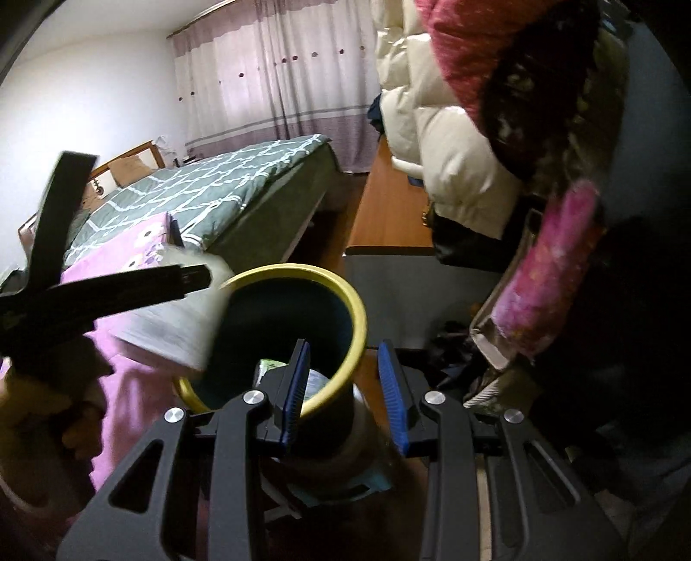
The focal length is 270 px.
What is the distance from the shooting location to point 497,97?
12.6 cm

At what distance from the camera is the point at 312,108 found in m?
2.434

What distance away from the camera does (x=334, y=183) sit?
2.059 m

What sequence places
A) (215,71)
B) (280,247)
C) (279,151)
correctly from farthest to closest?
(215,71) > (279,151) > (280,247)

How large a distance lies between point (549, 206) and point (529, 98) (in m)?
0.081

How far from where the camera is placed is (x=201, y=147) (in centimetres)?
281.0

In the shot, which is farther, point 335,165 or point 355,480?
point 335,165

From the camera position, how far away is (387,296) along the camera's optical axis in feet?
2.251

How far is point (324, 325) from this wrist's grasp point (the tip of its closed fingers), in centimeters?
24.2

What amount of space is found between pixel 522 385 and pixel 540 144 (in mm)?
270

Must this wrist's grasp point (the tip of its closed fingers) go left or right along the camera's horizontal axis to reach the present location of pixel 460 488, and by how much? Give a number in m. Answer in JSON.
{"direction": "right", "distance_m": 0.025}

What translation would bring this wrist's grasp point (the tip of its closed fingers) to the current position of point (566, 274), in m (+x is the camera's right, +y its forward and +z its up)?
(0.154, 0.006, 0.042)

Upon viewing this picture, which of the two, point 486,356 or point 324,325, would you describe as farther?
point 324,325

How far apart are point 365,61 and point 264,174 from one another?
201.7 centimetres

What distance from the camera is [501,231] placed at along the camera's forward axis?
239 mm

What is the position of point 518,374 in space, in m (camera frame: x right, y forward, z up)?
(0.213, 0.255, -0.112)

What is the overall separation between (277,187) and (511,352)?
1.226 metres

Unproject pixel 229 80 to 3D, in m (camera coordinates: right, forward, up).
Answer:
(-1.357, 2.262, 2.401)

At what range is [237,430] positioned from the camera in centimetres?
6.1

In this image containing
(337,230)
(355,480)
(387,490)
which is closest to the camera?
(355,480)

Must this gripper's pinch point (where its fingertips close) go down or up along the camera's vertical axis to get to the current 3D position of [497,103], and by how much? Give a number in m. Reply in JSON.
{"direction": "up", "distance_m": 0.161}

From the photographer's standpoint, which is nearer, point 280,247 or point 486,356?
point 486,356

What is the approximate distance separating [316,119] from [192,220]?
2245mm

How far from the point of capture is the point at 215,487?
41 millimetres

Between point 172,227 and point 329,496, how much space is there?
785 mm

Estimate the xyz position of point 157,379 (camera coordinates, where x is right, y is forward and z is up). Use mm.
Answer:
(-173, 192, -92)

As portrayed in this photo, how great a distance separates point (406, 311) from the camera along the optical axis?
2.324ft
